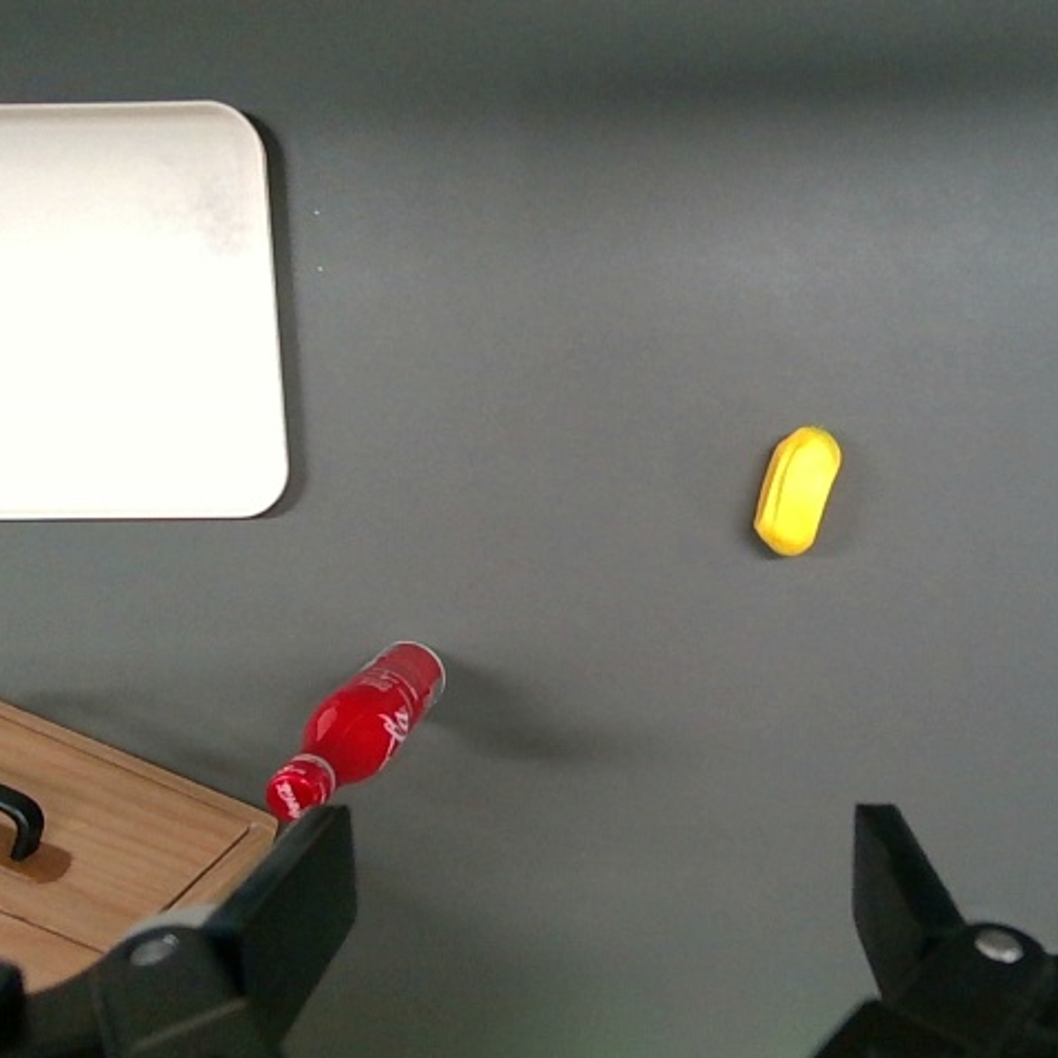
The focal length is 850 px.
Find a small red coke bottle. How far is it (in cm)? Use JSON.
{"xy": [360, 726], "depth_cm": 48.3}
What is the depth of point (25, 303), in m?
0.558
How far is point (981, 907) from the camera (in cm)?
62.3
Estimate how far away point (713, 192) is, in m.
0.547
